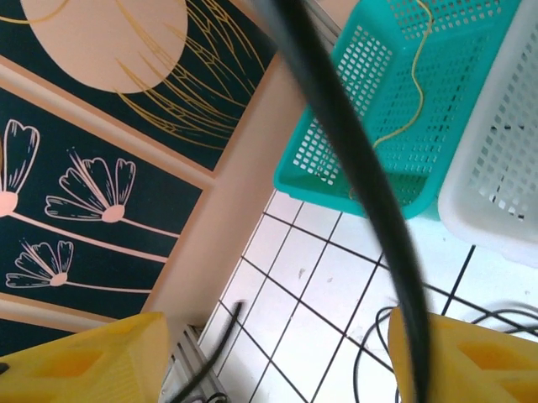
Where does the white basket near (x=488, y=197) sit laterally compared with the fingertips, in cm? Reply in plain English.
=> To be in line with the white basket near (x=488, y=197), the fingertips should slide 19.1 centimeters to the right.
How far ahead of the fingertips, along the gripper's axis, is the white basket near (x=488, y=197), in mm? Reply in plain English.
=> Looking down the gripper's axis, the fingertips are behind the white basket near (x=488, y=197) by 195 millimeters.
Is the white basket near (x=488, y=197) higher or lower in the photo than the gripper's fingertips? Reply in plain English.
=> The white basket near (x=488, y=197) is higher in the photo.
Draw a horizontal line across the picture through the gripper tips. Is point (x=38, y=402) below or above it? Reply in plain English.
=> Point (x=38, y=402) appears below the gripper tips in the picture.
